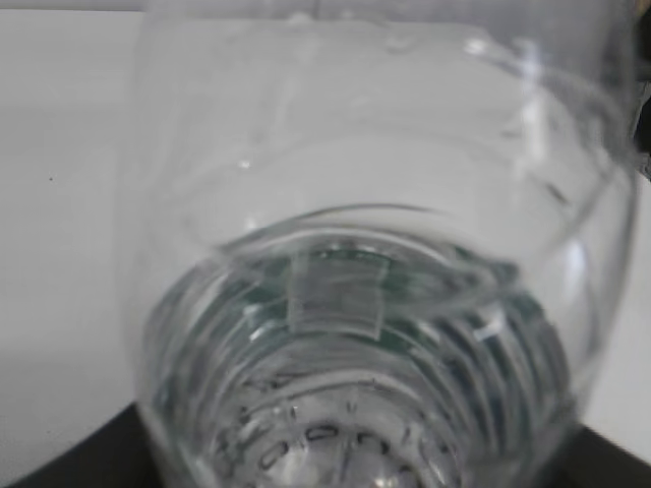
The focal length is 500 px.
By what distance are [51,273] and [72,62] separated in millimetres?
264

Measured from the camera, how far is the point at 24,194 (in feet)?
0.829

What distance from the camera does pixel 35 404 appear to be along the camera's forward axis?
0.521 feet

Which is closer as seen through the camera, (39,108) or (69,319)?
(69,319)

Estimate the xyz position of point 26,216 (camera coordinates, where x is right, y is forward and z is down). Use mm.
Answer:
(-141, 238, -5)

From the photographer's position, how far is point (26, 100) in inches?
13.50

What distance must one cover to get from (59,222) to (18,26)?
34.6 cm

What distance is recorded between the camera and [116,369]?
0.169 meters

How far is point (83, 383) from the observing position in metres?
0.165

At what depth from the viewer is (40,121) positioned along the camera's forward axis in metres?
0.318

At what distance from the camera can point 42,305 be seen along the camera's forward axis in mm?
193

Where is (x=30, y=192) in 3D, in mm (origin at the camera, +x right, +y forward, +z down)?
(-149, 255, -18)

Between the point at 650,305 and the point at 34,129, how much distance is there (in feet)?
1.131

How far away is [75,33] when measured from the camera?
0.463 metres

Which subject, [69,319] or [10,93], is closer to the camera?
[69,319]

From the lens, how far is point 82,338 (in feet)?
0.592

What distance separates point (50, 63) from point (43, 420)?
33.7 centimetres

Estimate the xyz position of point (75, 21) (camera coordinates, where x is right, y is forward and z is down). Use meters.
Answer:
(-0.243, 0.492, -0.200)

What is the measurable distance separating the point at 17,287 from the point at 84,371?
0.058m

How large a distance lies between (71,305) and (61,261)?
29 millimetres
